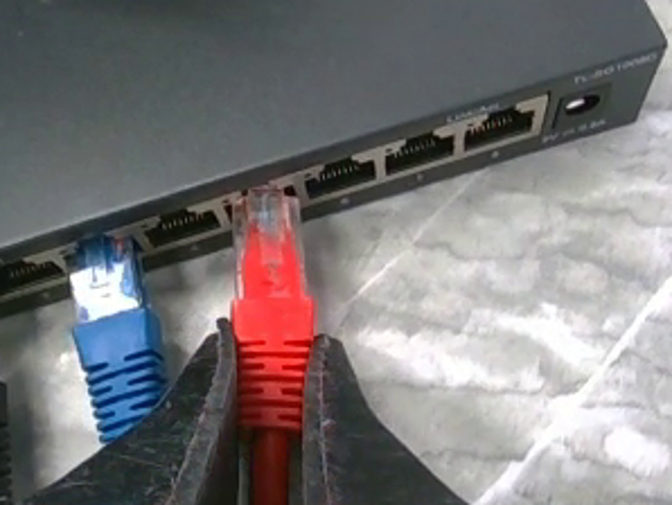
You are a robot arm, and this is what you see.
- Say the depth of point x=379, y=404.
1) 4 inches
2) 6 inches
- 2)
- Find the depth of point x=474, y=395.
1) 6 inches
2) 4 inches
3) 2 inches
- 1)
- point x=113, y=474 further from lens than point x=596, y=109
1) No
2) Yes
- 1)
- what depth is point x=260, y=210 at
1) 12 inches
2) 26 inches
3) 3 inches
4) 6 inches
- 4)
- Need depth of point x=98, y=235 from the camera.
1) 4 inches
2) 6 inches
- 2)
